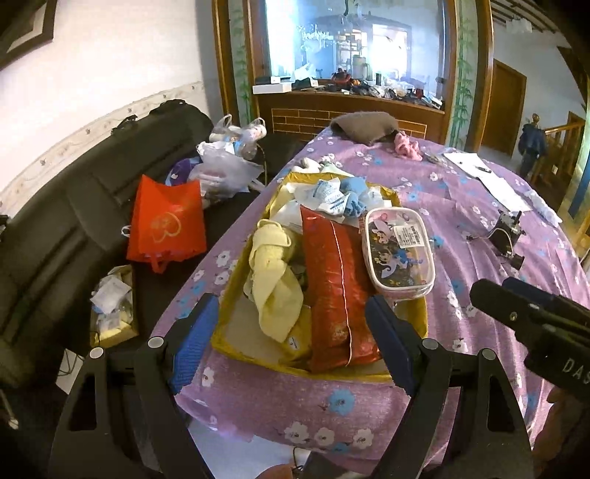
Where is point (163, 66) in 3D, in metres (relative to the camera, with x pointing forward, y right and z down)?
(0.963, -0.836, -1.138)

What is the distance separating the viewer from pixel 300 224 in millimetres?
247

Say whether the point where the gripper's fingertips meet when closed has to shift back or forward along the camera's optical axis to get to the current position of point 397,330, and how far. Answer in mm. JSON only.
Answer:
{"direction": "back", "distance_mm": 50}

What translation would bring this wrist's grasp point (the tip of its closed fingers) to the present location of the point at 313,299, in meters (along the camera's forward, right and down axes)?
(0.055, 0.018, 0.014)

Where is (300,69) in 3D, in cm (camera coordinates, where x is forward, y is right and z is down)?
(110.3, 5.0, -105.3)

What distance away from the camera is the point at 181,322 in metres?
0.084

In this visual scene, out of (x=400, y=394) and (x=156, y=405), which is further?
(x=400, y=394)

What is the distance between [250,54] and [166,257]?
131.5cm

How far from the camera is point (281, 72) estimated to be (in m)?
1.328

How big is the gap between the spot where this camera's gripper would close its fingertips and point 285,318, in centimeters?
7.0

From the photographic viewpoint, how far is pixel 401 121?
107.8cm

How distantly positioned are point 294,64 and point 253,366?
1756mm

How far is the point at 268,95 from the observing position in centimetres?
124.5

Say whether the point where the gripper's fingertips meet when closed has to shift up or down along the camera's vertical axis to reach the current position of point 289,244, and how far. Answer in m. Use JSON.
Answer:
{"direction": "up", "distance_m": 0.031}

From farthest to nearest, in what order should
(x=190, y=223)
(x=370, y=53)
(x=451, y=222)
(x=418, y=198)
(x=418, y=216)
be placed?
(x=370, y=53) → (x=190, y=223) → (x=418, y=198) → (x=451, y=222) → (x=418, y=216)

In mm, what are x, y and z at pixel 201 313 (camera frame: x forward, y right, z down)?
(92, -41, 32)

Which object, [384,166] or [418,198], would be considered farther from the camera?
[384,166]

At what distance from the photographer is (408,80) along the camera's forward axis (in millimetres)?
1019

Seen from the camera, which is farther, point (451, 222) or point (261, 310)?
point (451, 222)

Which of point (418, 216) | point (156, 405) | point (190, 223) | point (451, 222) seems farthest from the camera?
point (190, 223)

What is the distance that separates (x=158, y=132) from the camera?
959 millimetres

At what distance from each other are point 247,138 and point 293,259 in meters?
1.078

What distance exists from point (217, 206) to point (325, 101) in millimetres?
870

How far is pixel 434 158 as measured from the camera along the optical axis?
1.746 ft

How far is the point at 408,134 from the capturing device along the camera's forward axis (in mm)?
1122

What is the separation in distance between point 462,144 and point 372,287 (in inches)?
62.10

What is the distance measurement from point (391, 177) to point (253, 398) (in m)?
0.500
